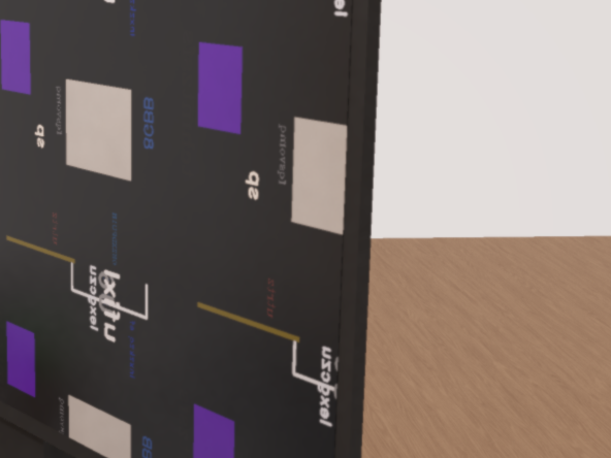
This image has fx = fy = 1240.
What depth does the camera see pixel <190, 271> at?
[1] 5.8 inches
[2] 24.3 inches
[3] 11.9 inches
2

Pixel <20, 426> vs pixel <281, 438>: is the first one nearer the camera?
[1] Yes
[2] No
2

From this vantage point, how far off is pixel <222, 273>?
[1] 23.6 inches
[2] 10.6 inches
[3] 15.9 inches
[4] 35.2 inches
1

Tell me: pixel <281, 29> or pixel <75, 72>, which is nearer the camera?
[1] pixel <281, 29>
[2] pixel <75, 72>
1

